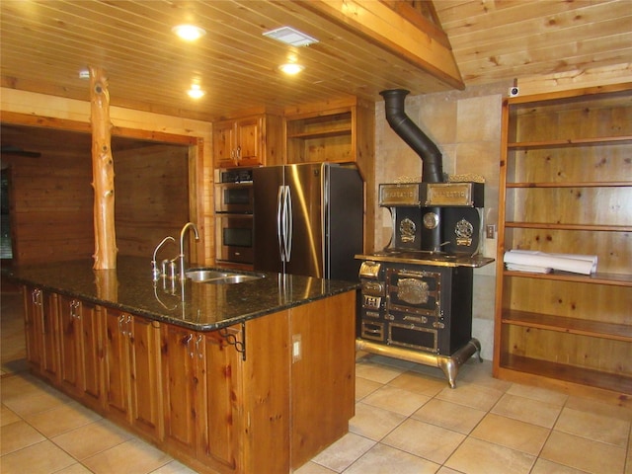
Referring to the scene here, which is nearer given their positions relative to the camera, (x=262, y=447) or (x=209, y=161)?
(x=262, y=447)

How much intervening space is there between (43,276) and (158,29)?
1.80m

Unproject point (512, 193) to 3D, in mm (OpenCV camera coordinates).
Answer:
(1604, -360, 3709)

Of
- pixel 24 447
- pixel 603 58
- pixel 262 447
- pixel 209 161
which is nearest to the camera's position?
pixel 262 447

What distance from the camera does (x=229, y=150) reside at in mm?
5012

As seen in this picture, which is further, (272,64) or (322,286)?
(272,64)

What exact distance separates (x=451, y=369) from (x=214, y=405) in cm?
194

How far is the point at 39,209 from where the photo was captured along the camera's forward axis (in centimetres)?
727

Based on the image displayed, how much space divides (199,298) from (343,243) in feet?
6.59

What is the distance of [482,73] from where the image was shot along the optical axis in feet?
11.9

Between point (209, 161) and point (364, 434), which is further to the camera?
point (209, 161)

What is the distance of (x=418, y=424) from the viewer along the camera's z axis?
2787mm

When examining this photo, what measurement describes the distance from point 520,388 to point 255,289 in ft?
7.15

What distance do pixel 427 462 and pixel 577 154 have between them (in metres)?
2.57

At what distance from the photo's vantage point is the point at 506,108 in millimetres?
3328

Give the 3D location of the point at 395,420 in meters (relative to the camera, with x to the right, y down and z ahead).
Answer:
(0.50, 1.15, 2.83)

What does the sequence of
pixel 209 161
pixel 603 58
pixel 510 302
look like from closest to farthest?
pixel 603 58 → pixel 510 302 → pixel 209 161

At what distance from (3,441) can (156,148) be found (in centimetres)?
496

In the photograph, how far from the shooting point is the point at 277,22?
8.03ft

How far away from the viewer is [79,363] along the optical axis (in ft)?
9.53

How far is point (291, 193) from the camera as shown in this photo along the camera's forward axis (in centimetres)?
419

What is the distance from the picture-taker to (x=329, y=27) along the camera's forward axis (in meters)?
2.48

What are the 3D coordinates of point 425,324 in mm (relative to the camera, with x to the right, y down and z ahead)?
(832, 667, 3457)
